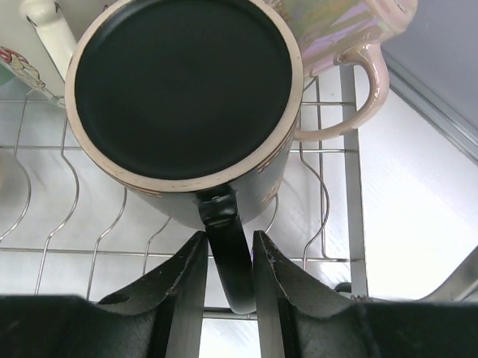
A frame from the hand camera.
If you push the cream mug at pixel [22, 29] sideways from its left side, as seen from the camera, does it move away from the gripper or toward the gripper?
toward the gripper
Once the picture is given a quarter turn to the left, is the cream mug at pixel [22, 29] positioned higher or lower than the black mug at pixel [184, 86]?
lower
